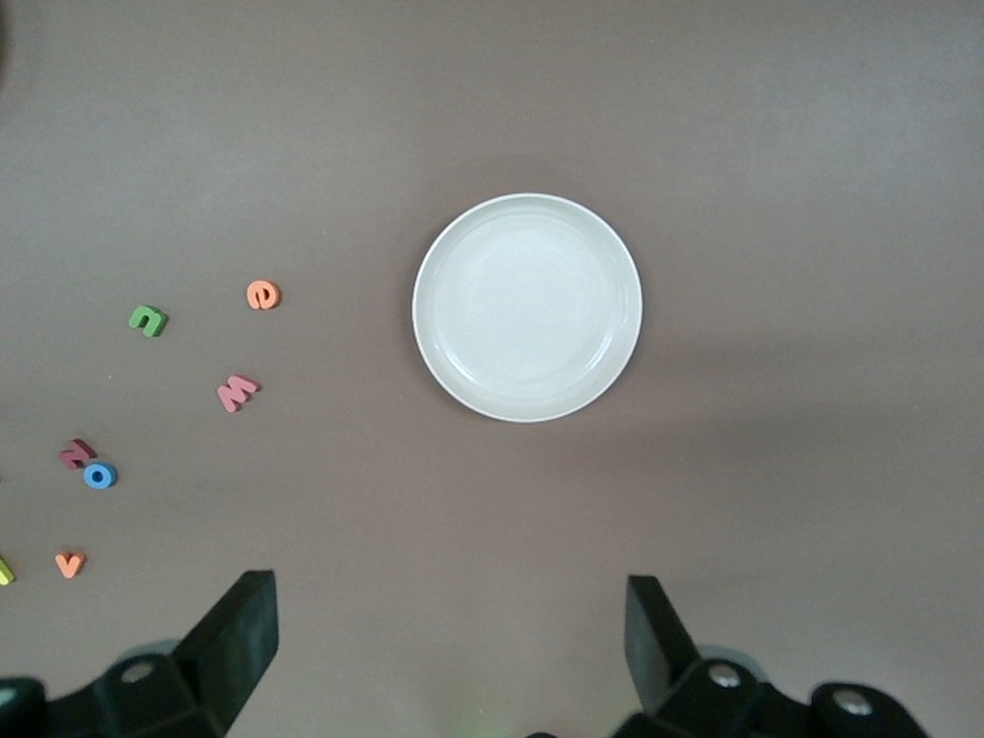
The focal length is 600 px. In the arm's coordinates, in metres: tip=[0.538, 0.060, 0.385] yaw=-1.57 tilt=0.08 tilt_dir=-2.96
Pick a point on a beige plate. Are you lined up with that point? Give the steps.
Beige plate: pixel (526, 305)
Going straight down, the gripper lands at: (473, 354)
Offset right in the image ≈ 0.049 m
Offset up in the image ≈ 0.044 m
Image right, in the arm's axes = (cos(yaw), sin(yaw)) = (cos(-1.57), sin(-1.57)) = (0.001, -1.000)
Image up, in the arm's axes = (-sin(yaw), cos(yaw)) = (1.000, 0.001)
Move = offset right · image right + offset up · image up = 0.049 · (0.001, -1.000) + 0.044 · (1.000, 0.001) = (0.044, -0.049) m
Goal = tip + move = (0.538, 0.060) + (0.044, -0.049) = (0.582, 0.011) m
Distance to move = √(0.044² + (-0.049)²) = 0.066 m
Lined up (within 0.02 m)? 0.066 ≥ 0.02, so no
